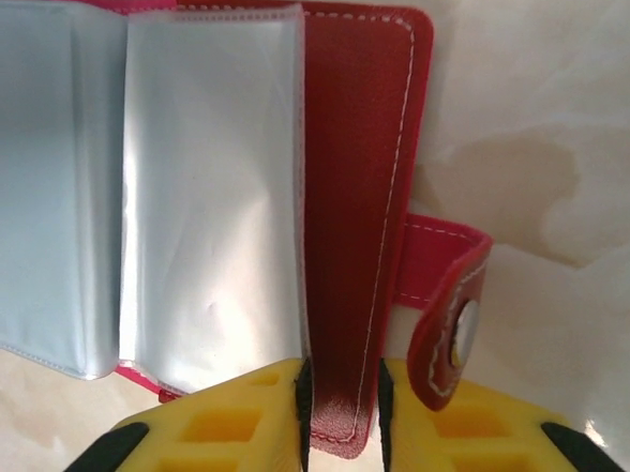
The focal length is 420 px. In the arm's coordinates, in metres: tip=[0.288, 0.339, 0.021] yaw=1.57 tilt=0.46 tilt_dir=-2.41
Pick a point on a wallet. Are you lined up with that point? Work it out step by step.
Wallet: pixel (375, 255)
Where the gripper would land: (357, 361)
Offset right in the picture ~ 0.005 m
Offset up in the picture ~ 0.026 m
Picture right, in the arm's axes = (cos(yaw), sin(yaw)) = (cos(1.57), sin(1.57)) = (0.001, 1.000)
Picture up, in the arm's axes = (-sin(yaw), cos(yaw)) = (-1.000, 0.001)
Move = offset right * picture right + offset up * picture up = 0.005 * (0.001, 1.000) + 0.026 * (-1.000, 0.001) = (-0.026, 0.005) m
Target = tip + move = (0.288, 0.339) + (-0.026, 0.005) = (0.262, 0.344) m
Length of the move = sqrt((-0.026)**2 + 0.005**2) = 0.026 m
Lined up (within 0.02 m)? 0.026 >= 0.02, so no
